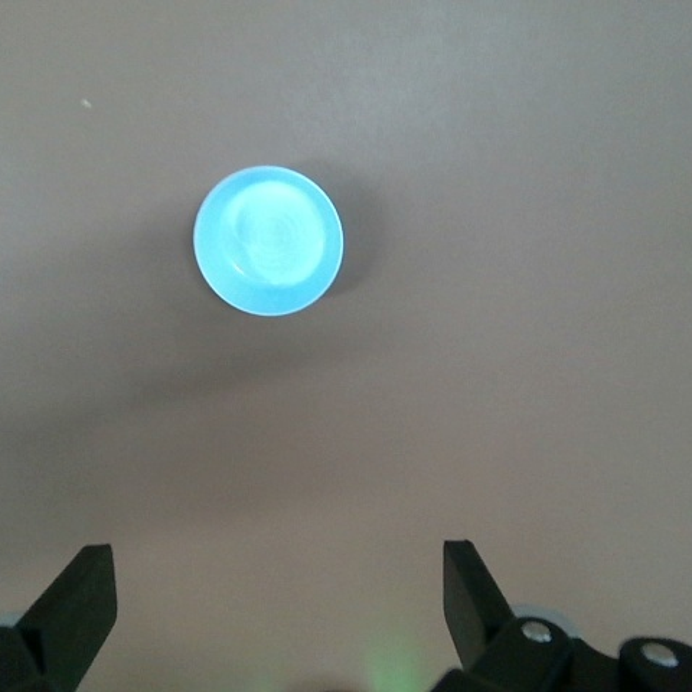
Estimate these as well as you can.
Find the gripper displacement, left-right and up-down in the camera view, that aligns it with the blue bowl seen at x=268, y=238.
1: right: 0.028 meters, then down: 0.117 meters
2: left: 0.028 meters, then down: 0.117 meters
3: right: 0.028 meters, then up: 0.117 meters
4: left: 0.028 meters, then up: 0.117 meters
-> 4
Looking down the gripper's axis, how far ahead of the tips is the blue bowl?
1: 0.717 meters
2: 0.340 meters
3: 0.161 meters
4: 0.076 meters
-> 2
